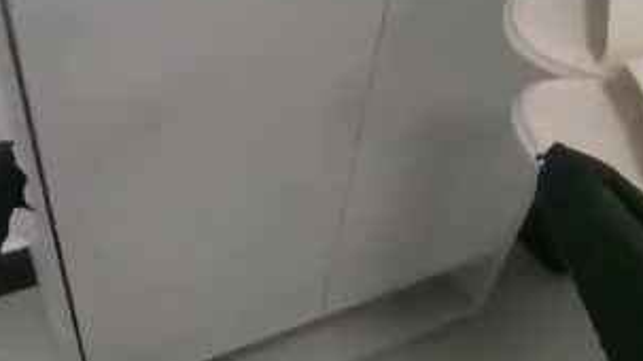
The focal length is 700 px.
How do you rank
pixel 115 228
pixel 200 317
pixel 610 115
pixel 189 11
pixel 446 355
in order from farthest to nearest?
pixel 446 355, pixel 200 317, pixel 115 228, pixel 189 11, pixel 610 115

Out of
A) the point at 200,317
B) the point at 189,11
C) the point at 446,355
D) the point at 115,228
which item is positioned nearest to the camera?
the point at 189,11

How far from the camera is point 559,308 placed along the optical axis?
102.4cm

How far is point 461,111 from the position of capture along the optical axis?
666 millimetres

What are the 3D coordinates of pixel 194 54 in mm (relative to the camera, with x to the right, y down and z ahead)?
(-84, -82, 445)

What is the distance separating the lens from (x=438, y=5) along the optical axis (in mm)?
556

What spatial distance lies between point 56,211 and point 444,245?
0.50m

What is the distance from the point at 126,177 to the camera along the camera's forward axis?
0.48m

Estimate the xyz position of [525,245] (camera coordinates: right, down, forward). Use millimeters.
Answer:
(295, 96, 1076)

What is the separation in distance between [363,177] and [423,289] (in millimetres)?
388

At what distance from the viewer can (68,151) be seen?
43.3 centimetres

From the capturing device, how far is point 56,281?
1.643 feet

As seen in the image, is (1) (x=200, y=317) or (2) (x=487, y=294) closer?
(1) (x=200, y=317)

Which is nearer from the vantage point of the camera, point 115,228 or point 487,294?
point 115,228

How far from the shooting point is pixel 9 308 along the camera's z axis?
33.73 inches

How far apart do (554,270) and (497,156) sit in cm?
37.1

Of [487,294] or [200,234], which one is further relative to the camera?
[487,294]

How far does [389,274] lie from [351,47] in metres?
0.35

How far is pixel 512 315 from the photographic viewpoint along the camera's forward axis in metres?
1.00

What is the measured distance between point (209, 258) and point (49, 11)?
0.28 m

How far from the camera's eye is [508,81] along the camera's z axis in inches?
26.65

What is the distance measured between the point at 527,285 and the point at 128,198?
0.71 m

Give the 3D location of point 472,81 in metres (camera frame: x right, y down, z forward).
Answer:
(0.131, -0.089, 0.647)
